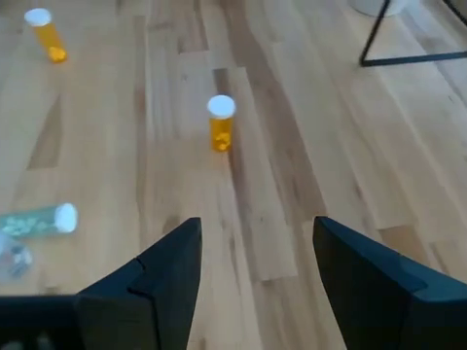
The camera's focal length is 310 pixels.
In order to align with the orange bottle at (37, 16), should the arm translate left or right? left
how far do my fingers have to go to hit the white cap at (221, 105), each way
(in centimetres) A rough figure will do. 2 left; 1 up; 21 forward
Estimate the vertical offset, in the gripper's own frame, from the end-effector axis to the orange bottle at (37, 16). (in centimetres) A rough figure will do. 10 up
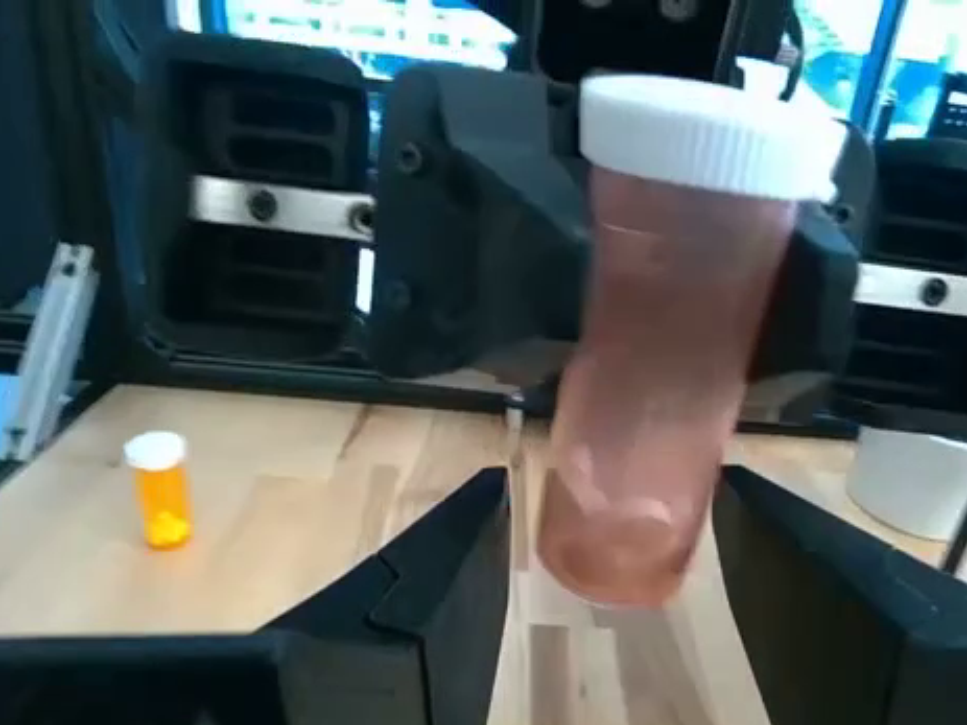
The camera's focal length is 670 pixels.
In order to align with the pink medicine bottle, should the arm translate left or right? right
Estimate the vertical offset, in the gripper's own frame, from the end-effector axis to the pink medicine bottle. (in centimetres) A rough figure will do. 5 up
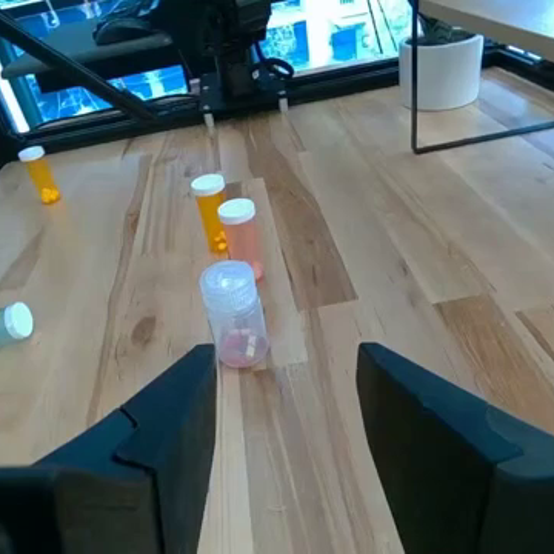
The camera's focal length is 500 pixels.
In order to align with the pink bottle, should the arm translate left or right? left
